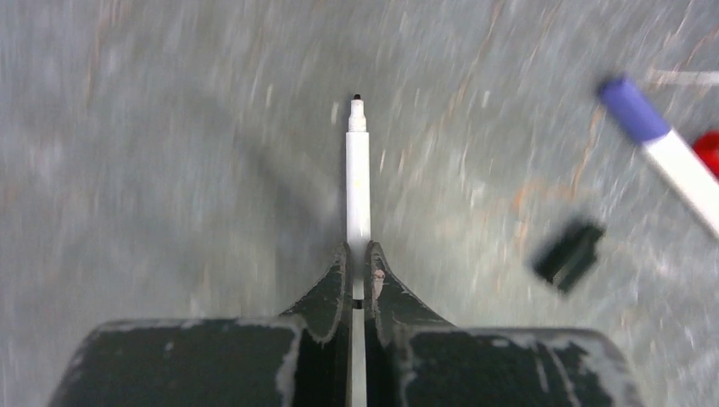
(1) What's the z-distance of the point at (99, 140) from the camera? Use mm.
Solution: roughly 135 millimetres
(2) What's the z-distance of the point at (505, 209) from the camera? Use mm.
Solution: roughly 157 millimetres
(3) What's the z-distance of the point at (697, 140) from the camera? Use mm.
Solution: roughly 164 millimetres
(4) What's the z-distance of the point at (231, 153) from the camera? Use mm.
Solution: roughly 141 millimetres
